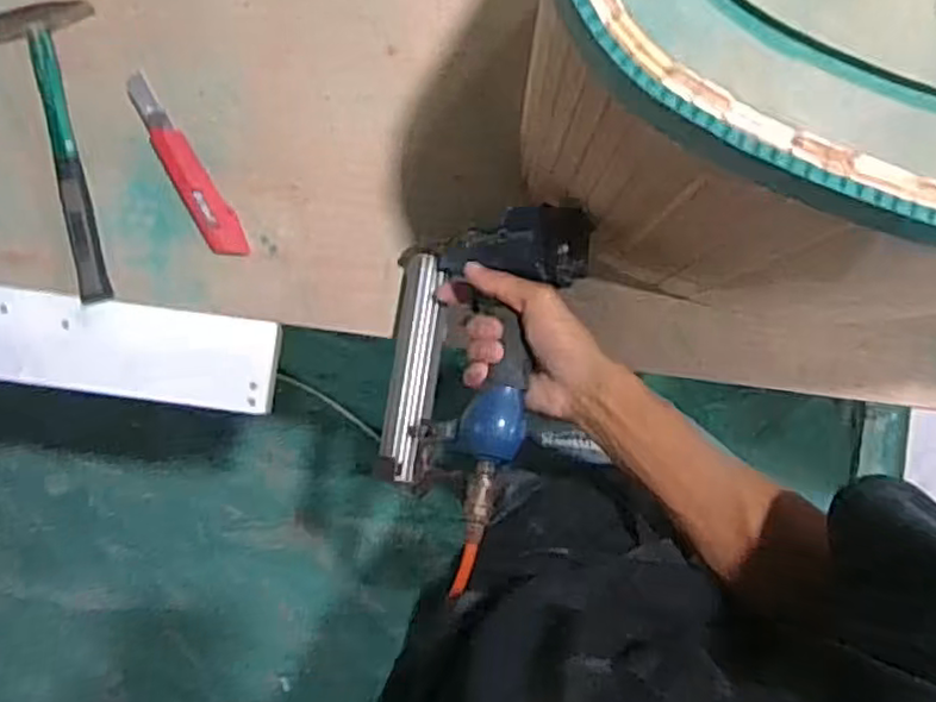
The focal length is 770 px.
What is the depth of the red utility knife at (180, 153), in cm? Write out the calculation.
Opposite edges: (130, 76), (238, 256)
Physical size across the line of sight ≈ 19.2 cm
Apparent size = √((238 − 130)² + (256 − 76)²) = 210 px
Distance = focal length × physical size ÷ apparent size = 770 × 19.2 ÷ 210 = 70.4 cm
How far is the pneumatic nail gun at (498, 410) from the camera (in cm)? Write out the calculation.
Opposite edges: (506, 211), (474, 464)
Physical size across the line of sight ≈ 20.9 cm
Apparent size = √((506 − 474)² + (464 − 211)²) = 255 px
Distance = focal length × physical size ÷ apparent size = 770 × 20.9 ÷ 255 = 63.1 cm
